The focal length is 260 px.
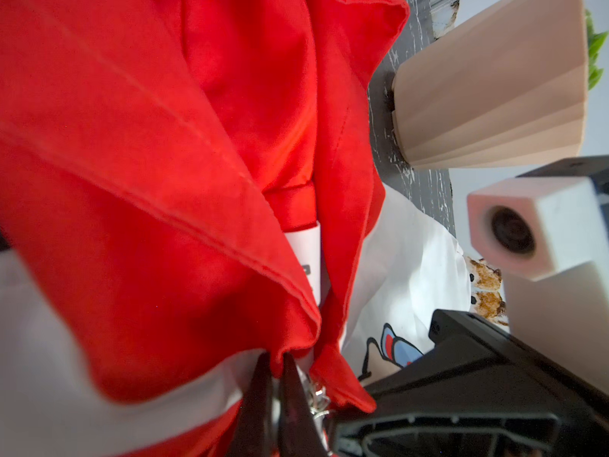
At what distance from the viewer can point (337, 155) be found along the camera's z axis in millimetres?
113

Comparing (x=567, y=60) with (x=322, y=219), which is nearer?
(x=322, y=219)

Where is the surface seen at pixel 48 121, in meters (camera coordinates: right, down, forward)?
(-0.050, -0.020, 0.044)

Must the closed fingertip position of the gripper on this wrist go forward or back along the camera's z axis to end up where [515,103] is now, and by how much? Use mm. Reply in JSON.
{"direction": "forward", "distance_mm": 101}

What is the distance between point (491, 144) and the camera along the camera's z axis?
0.222 metres

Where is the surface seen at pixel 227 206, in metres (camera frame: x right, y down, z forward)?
(-0.022, -0.006, 0.070)

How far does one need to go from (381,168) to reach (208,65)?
7.02 inches

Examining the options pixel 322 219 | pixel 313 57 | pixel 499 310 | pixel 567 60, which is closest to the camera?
pixel 313 57

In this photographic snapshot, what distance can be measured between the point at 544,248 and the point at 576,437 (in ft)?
0.212

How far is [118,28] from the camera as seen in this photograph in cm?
4.9

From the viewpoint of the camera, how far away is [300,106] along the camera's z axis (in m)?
0.089

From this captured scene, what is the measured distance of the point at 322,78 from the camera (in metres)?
0.108

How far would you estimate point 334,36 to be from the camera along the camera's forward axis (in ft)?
0.373

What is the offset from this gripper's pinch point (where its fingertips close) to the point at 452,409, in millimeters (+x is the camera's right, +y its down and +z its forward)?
(66, 15, 9)

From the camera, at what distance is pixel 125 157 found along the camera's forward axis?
5.1cm

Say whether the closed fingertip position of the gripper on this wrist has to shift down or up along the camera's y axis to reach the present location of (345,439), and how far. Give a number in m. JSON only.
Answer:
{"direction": "down", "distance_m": 0.030}

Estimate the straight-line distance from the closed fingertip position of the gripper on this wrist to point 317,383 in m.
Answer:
0.016

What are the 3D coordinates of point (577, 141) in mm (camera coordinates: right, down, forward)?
(187, -57, 197)

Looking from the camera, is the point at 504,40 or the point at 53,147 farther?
the point at 504,40

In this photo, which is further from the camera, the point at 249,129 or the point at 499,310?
the point at 499,310

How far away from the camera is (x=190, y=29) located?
0.232 ft

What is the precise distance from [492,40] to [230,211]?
240 mm

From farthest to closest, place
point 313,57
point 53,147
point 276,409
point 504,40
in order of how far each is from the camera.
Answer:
point 504,40, point 313,57, point 276,409, point 53,147

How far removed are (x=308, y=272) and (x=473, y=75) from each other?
204 mm

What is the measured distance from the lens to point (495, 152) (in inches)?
8.96

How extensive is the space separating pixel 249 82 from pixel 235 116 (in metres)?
0.012

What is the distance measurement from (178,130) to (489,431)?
5.62 inches
